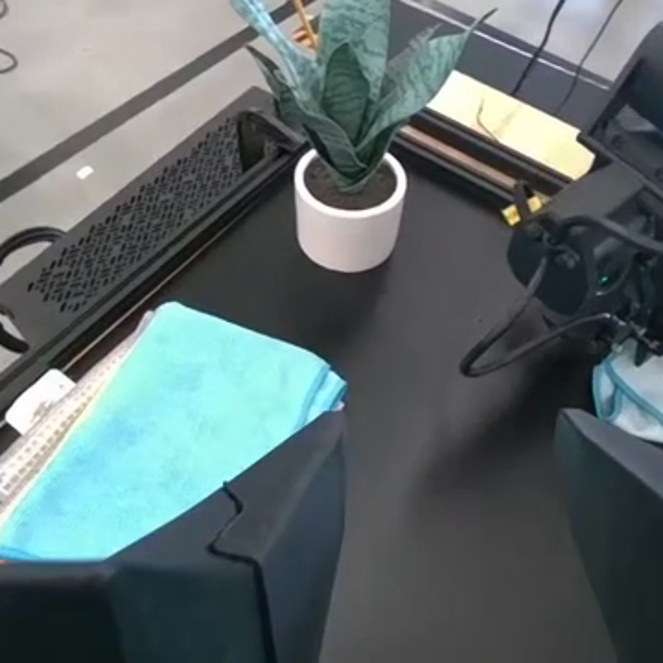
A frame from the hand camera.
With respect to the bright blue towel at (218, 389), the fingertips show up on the right side of the frame.
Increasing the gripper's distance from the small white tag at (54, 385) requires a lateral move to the right.
